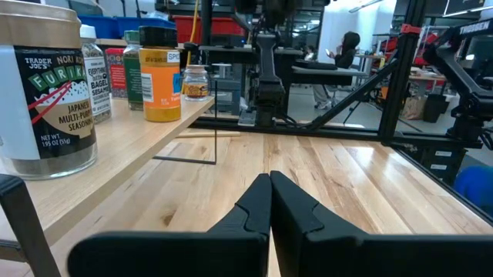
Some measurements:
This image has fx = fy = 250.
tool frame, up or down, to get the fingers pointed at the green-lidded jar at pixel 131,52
Up
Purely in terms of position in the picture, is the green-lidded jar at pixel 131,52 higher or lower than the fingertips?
Higher
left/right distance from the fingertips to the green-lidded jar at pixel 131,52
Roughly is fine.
Left by 17 cm
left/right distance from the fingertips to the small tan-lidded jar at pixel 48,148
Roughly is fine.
Left by 15 cm
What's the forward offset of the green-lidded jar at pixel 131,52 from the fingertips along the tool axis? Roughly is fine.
About 26 cm
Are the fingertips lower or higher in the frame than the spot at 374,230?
Higher
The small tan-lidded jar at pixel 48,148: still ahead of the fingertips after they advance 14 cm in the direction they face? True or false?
False
